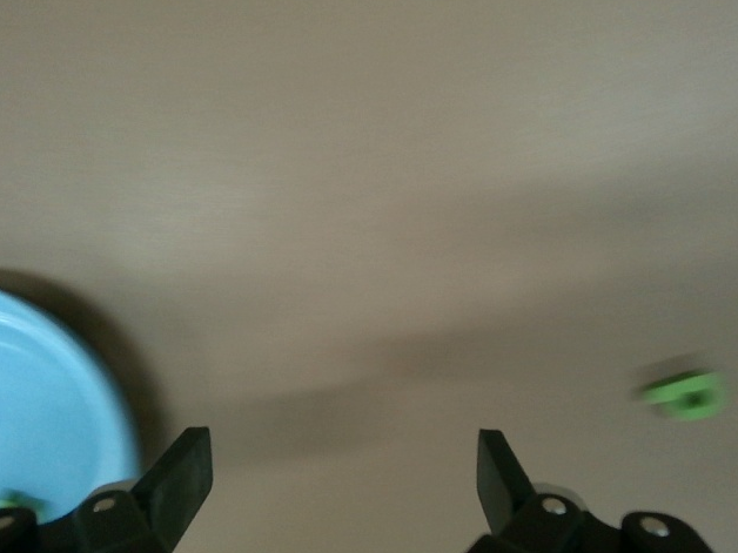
depth reading for the spot at <483, 88> = 22.6 cm
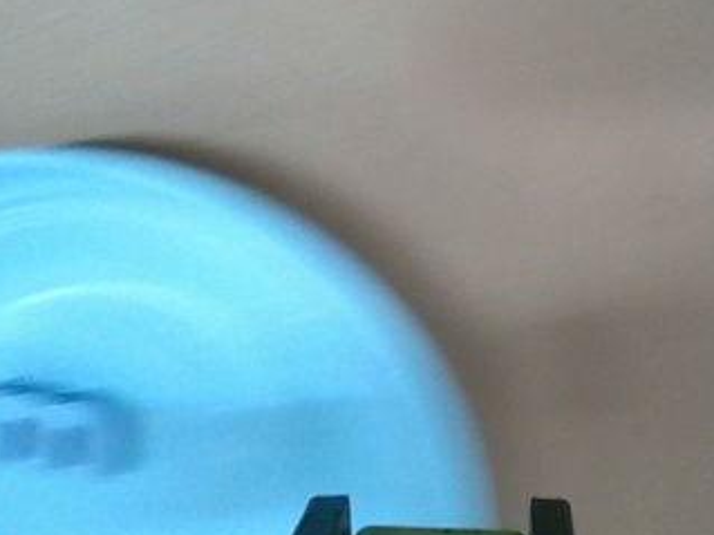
depth reading for the spot at <95, 498> = 25.9 cm
